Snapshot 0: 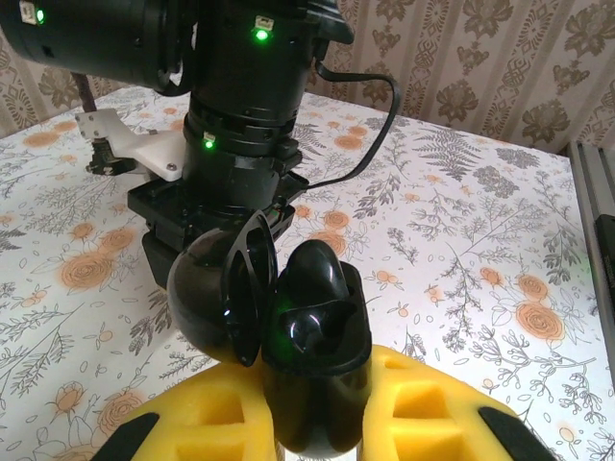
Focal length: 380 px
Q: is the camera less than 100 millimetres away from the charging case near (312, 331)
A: Yes.
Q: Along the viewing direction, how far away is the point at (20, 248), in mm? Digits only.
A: 342
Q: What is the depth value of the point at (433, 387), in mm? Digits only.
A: 68
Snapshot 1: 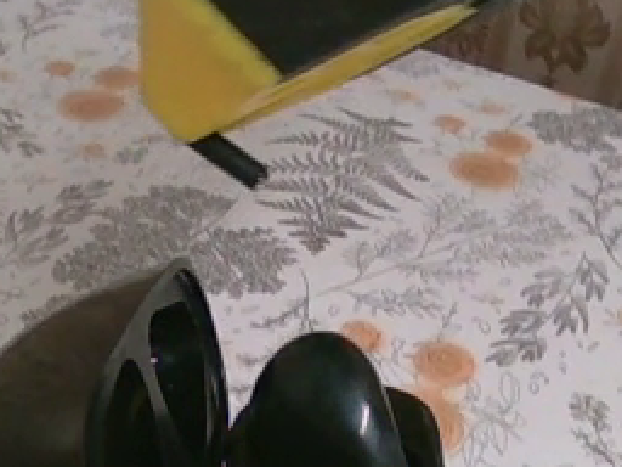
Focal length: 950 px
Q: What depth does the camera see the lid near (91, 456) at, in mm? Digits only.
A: 60
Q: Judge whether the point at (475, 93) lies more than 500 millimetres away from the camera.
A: Yes.
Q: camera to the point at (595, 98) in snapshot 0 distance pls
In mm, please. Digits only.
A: 549
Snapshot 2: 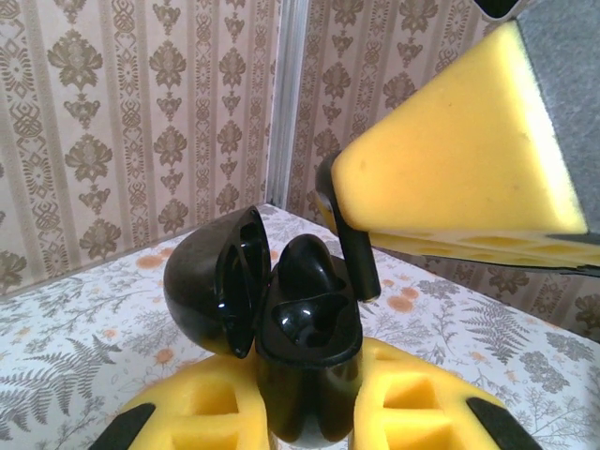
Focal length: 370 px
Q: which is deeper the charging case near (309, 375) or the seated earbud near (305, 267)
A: seated earbud
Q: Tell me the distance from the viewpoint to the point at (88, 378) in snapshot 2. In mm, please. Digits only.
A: 388
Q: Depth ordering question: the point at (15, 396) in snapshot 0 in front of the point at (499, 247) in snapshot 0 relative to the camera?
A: Yes.
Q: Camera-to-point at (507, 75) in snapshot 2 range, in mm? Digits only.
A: 55
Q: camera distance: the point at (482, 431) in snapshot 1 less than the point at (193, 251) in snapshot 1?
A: Yes.
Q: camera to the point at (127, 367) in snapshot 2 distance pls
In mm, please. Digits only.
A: 406
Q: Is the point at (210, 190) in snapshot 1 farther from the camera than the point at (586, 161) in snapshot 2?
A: Yes.
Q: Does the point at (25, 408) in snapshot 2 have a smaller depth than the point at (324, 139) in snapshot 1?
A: Yes.
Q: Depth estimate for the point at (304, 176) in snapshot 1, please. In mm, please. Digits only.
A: 537
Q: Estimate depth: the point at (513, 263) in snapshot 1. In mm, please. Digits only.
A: 485
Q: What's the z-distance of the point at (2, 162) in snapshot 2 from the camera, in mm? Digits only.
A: 457
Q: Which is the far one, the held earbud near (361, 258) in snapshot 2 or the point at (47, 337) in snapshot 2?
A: point at (47, 337) in snapshot 2
